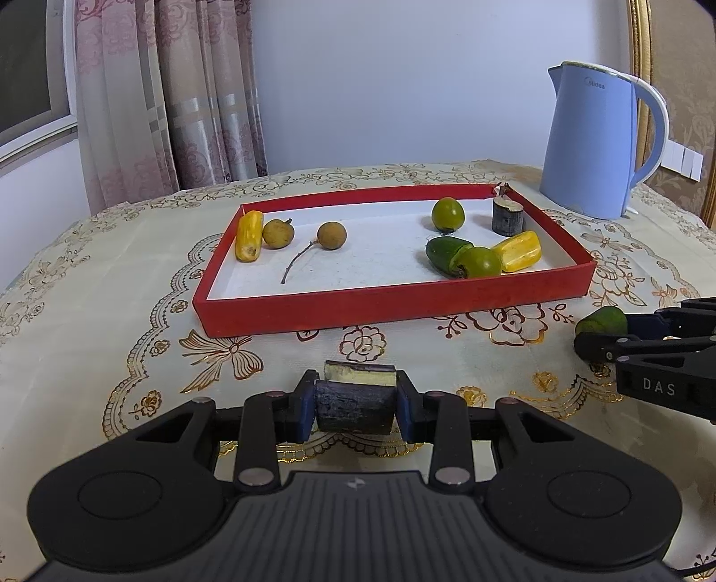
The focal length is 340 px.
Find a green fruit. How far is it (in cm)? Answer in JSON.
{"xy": [448, 215], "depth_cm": 32.4}
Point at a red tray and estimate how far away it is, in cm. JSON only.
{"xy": [317, 310], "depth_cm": 21.9}
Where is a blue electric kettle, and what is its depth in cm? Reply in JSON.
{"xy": [590, 176], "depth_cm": 37.3}
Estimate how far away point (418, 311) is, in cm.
22.9
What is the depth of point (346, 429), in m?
0.133
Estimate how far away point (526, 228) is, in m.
0.331
